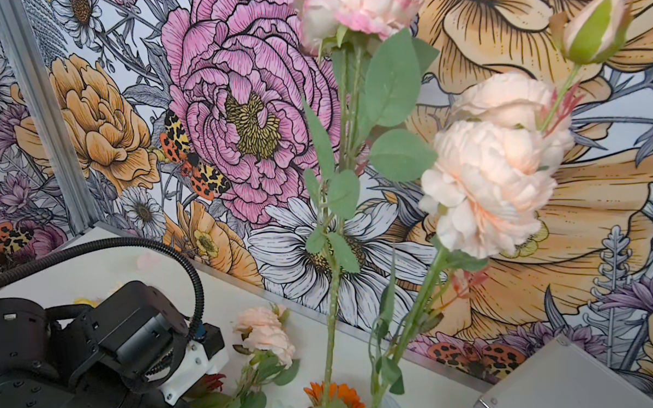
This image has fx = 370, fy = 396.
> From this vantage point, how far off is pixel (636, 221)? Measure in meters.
0.427
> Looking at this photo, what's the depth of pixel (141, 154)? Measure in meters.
0.662
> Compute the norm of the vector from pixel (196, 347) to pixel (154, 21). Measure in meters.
0.431
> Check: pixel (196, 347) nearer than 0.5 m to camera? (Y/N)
Y
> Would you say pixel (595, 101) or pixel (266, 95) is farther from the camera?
pixel (266, 95)
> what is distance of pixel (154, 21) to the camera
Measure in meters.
0.528
